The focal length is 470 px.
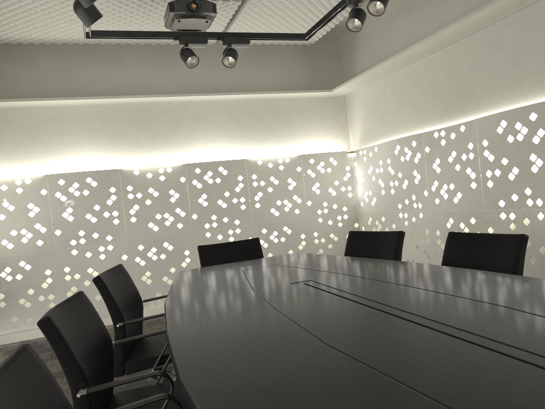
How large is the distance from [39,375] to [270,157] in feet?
12.7

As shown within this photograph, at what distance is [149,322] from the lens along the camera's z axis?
4.25m

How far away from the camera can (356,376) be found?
2.99 ft

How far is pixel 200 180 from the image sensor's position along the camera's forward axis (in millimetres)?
4490

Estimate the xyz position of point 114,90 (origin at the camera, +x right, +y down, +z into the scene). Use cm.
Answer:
(-147, -106, 439)

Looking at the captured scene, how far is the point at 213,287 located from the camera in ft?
6.67

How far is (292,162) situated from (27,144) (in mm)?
2452

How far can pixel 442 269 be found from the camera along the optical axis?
1.88 metres

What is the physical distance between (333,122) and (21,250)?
129 inches

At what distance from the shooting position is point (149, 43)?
450 centimetres

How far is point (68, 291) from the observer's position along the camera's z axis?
4226 mm

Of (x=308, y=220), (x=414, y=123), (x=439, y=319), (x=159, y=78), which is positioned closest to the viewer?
(x=439, y=319)

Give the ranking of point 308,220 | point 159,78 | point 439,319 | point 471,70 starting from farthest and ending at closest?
1. point 308,220
2. point 159,78
3. point 471,70
4. point 439,319

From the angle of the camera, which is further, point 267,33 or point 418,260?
point 418,260

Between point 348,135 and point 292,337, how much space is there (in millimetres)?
4207

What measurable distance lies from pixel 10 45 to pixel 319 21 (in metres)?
2.81

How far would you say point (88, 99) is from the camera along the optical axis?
13.5 feet

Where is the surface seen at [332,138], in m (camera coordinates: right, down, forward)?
(0.66, -0.71, 5.13)

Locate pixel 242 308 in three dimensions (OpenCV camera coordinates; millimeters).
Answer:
(-101, 349, 1581)

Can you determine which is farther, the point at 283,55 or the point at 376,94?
the point at 283,55

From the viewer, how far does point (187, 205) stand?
4.45m

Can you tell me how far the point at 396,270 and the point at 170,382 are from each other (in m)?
1.05
